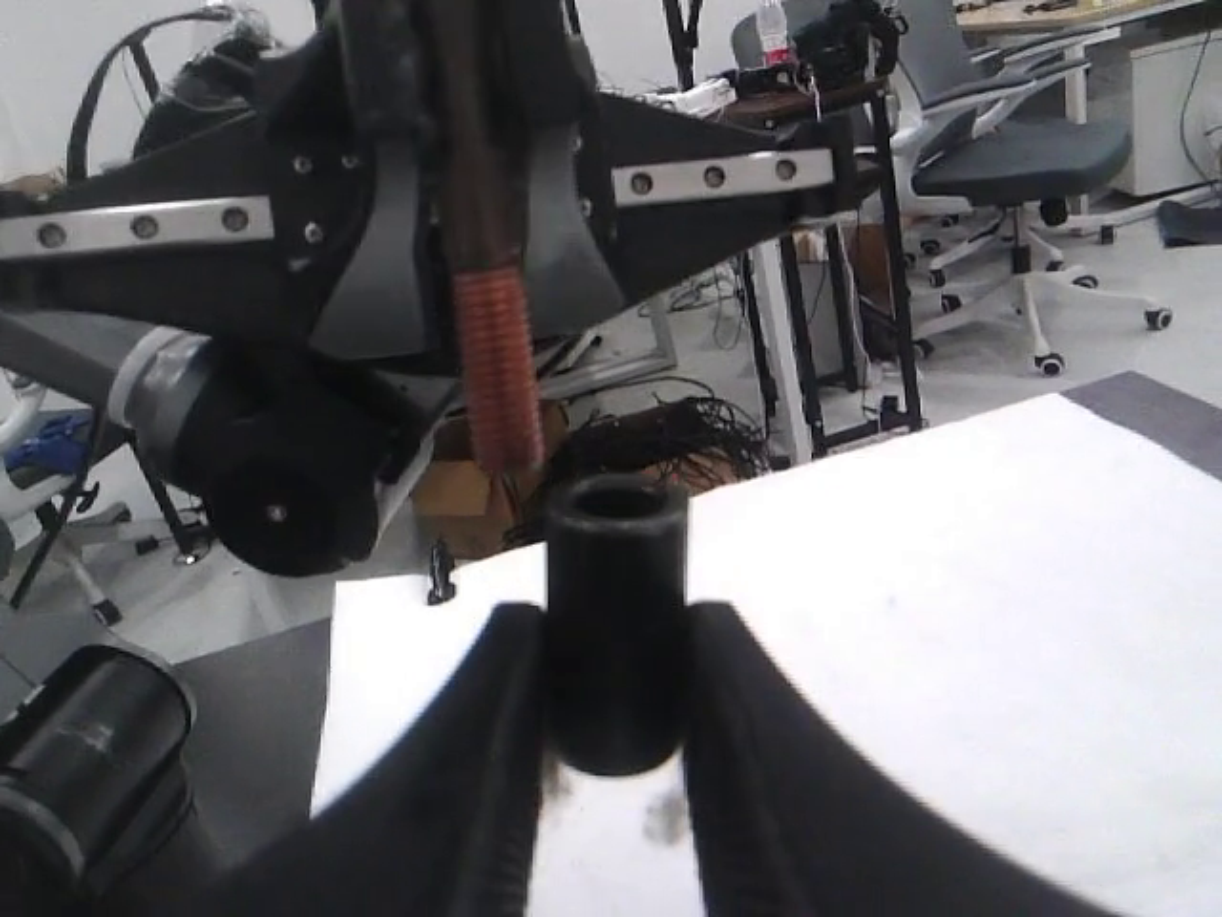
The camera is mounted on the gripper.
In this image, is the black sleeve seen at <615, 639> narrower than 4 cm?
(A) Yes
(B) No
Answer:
(A)
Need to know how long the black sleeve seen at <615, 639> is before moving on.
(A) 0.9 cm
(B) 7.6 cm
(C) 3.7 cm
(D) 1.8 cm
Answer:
(C)
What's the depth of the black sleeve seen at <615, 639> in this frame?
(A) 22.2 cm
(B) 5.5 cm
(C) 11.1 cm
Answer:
(C)
